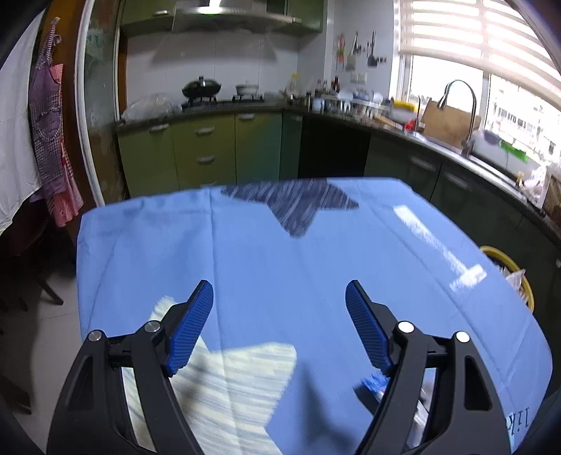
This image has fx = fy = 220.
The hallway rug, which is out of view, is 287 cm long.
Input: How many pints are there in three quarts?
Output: There are six pints in three quarts.
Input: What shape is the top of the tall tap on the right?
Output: It curves over in a hook-like arch.
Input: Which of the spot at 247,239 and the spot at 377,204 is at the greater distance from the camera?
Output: The spot at 377,204 is further away.
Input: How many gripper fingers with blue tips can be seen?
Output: Two
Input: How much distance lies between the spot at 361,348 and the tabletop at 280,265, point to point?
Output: I'd say 4.8 inches.
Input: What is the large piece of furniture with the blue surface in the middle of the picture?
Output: A table
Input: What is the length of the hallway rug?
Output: 287 cm
